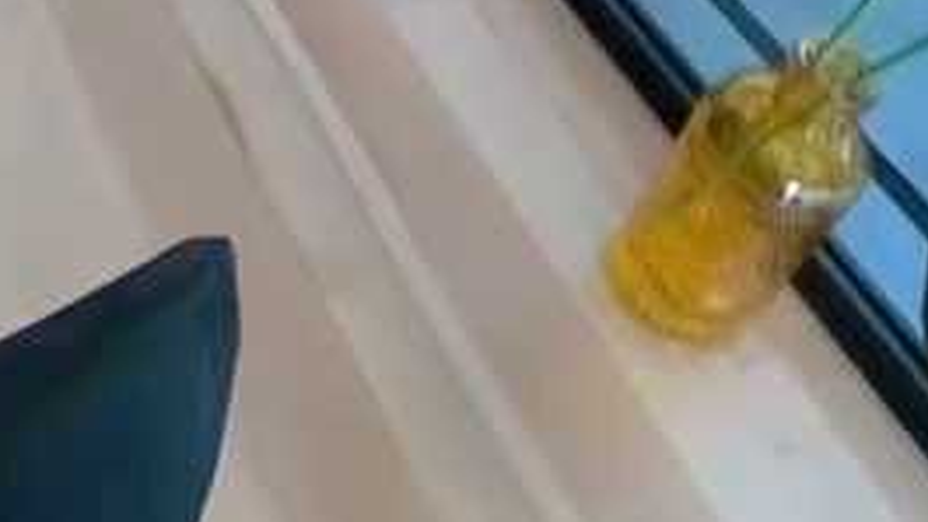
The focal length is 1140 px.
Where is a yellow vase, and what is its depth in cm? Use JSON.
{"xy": [765, 176], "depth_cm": 38.9}
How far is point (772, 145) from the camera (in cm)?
38.7
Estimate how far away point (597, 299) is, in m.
0.44
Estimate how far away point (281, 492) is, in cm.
34.8
